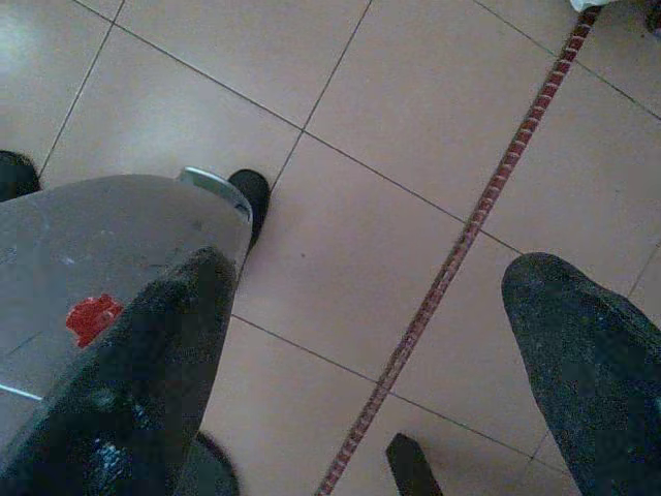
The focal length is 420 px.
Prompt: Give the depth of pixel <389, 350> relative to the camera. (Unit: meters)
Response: 0.684 m

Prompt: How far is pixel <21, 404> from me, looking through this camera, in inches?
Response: 3.7 in

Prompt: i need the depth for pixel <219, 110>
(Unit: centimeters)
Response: 60.0 cm

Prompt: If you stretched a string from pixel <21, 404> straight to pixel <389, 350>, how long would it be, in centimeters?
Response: 63.0 cm

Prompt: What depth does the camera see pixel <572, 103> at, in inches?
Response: 25.3 in

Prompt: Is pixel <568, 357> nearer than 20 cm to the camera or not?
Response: yes

